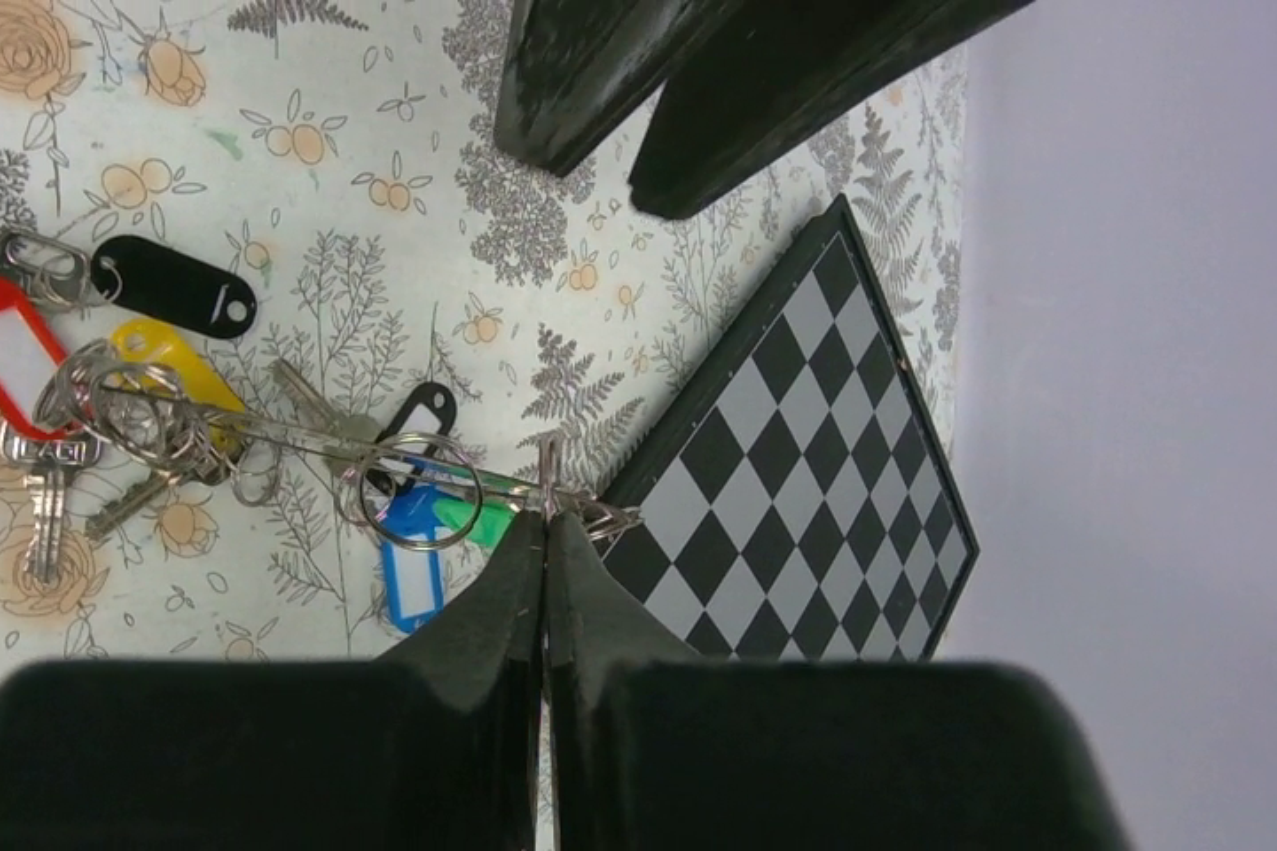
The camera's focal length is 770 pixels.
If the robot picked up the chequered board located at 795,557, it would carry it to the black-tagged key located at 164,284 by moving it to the left in the frame.
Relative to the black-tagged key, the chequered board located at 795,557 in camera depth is farther.
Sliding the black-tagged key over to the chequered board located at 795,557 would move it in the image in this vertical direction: down.
